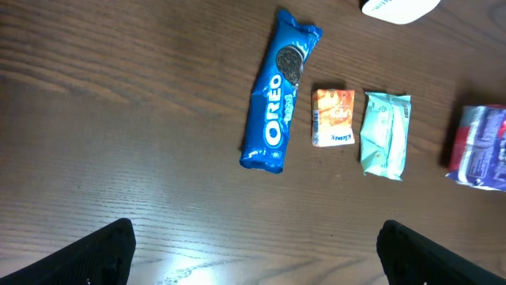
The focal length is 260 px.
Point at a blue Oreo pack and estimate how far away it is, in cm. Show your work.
Position in the image: (296, 39)
Opposite edges: (256, 168), (298, 23)
Apparent size = √((298 − 256)² + (168 − 23)²) = 151 px
True size ≈ 18.6 cm
Depth = focal length × true size ÷ apparent size = 260 × 18.6 ÷ 151 = 32.0 cm
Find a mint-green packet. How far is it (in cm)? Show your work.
Position in the image: (383, 133)
Opposite edges: (380, 175), (388, 94)
Apparent size = √((388 − 380)² + (175 − 94)²) = 81 px
True size ≈ 11.6 cm
Depth = focal length × true size ÷ apparent size = 260 × 11.6 ÷ 81 = 37.2 cm
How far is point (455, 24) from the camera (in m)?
0.413
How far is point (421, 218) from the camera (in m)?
0.430
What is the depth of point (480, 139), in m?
0.371
